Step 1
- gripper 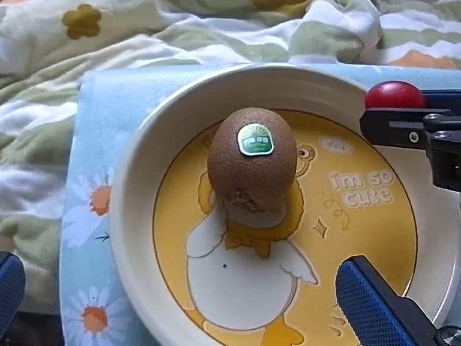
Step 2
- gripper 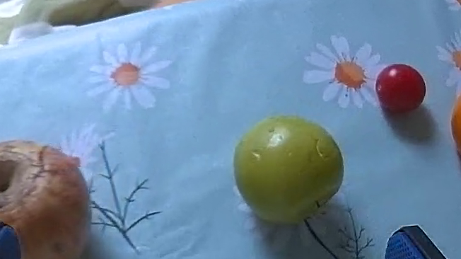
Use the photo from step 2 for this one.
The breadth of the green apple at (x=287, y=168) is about 5.1 cm.
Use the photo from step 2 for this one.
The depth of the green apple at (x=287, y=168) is 19.3 cm.
